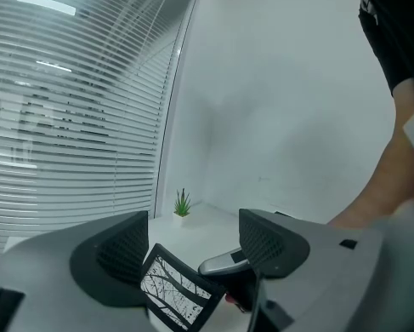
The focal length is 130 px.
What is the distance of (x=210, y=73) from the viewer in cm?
60.5

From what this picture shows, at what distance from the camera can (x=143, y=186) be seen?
465 millimetres

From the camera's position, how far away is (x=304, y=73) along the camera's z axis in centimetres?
41.3

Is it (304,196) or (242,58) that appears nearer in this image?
(304,196)

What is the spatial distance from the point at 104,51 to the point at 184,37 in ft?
1.277

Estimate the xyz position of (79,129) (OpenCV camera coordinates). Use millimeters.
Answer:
(-356, -90, 252)

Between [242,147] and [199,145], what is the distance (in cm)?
21.7

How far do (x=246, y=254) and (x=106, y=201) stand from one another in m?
0.452

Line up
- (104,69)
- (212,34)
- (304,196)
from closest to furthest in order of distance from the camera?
(104,69) → (304,196) → (212,34)

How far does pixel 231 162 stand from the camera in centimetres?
64.1

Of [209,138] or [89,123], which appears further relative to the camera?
[209,138]

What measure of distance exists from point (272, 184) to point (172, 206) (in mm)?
454

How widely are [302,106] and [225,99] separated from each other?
386 millimetres

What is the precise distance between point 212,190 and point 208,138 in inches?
11.30

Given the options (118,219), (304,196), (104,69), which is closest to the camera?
(118,219)

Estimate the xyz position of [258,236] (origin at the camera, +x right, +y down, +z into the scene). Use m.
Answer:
(0.031, 0.043, 0.073)

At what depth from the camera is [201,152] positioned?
2.203 feet

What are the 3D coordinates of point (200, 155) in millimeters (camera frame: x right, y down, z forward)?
(-35, -55, 664)

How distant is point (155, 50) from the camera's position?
359 millimetres

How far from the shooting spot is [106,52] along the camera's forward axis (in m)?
0.233

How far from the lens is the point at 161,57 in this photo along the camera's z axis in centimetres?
38.7

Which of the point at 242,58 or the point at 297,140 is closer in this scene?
the point at 297,140

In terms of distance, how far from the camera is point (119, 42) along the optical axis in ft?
0.810
